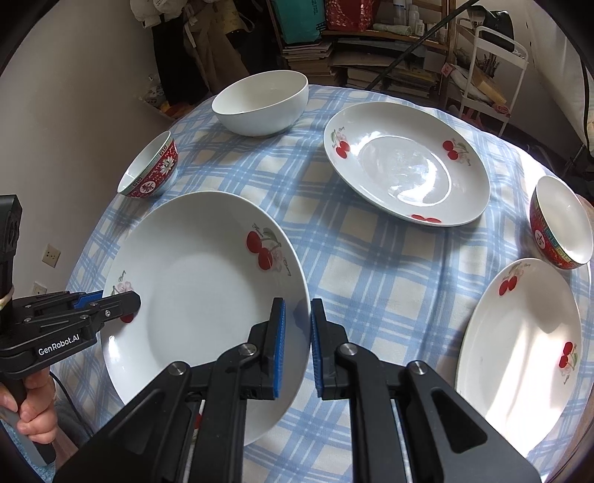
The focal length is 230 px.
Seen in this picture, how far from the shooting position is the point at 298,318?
121 millimetres

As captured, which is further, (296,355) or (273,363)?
(296,355)

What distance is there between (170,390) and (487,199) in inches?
10.74

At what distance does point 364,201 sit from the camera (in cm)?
20.5

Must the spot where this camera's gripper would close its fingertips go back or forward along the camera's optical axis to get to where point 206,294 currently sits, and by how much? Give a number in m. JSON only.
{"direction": "forward", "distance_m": 0.031}

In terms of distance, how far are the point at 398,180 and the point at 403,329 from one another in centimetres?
14.5

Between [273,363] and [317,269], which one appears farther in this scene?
[317,269]

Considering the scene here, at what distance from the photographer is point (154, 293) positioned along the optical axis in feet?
0.56

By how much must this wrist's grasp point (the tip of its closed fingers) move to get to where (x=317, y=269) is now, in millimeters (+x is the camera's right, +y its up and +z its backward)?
(17, 18, -58)

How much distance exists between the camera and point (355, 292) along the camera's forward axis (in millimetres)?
175

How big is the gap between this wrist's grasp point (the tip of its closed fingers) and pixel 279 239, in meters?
0.04

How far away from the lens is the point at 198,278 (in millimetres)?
167

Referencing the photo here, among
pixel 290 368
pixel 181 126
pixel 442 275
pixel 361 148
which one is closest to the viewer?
pixel 290 368

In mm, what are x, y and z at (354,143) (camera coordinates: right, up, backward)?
(67, 116, -236)

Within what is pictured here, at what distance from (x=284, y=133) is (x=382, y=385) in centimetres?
30.2

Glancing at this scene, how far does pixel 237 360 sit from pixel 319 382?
30mm

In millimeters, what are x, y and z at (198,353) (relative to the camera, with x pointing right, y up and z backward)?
(-72, -78, -145)

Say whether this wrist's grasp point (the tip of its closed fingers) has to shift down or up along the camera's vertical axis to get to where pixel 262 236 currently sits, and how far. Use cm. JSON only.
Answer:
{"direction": "up", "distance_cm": 4.3}

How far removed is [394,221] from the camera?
0.637 feet

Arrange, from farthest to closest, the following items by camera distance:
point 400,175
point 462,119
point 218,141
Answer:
point 462,119
point 218,141
point 400,175

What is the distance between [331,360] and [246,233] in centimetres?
10.7

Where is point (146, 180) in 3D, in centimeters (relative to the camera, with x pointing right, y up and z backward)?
(-19.0, 8.4, -23.7)

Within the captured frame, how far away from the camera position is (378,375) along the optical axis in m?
0.06

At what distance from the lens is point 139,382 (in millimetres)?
131

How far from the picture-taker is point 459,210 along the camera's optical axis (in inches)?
7.27

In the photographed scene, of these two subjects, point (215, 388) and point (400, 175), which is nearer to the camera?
point (215, 388)

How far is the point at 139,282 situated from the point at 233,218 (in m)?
0.11
